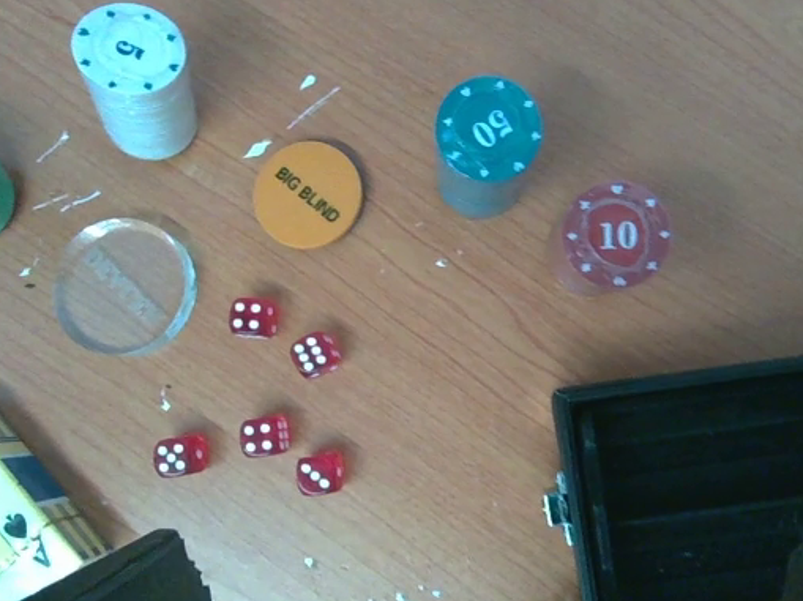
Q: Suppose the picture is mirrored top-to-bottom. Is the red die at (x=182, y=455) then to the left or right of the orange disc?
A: Left.
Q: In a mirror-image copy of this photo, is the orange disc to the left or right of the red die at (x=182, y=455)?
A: Left.
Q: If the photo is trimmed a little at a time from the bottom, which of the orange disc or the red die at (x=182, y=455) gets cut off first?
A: The red die.
